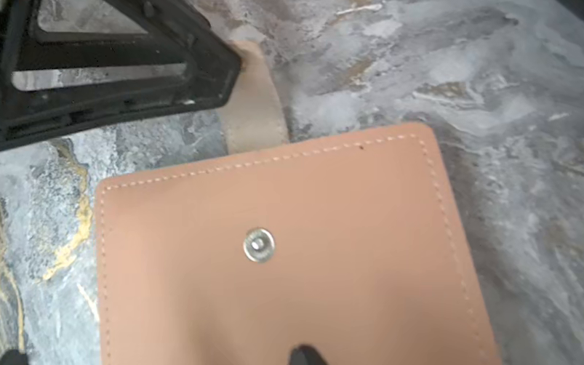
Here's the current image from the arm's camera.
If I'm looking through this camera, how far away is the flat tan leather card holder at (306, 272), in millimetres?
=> 147 mm
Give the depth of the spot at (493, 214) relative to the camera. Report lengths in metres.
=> 0.166 m
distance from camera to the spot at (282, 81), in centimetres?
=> 17.9 cm
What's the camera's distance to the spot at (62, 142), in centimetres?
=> 18.3 cm
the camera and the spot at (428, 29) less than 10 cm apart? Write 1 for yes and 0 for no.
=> 0
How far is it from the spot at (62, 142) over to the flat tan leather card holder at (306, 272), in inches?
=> 4.2 in
